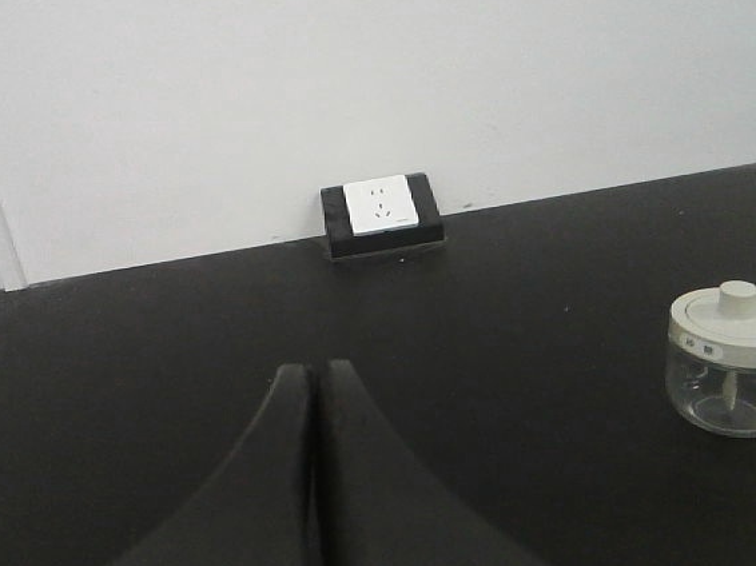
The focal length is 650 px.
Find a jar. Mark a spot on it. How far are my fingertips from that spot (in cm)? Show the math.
Where the fingertips would meet: at (317, 403), depth ≈ 12.0 cm
Jar: at (712, 321), depth ≈ 43.7 cm
Ahead = object depth - fingertip depth = 43.7 - 12.0 = 31.7 cm
Right of the fingertips ≈ 26.2 cm
Down from the fingertips ≈ 2.4 cm
Straight-line distance = √(ahead² + right² + down²) = √(31.7² + 26.2² + 2.4²) = 41.2 cm
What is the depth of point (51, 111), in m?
0.825
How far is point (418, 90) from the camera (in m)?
0.854
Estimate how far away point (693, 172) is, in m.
0.928
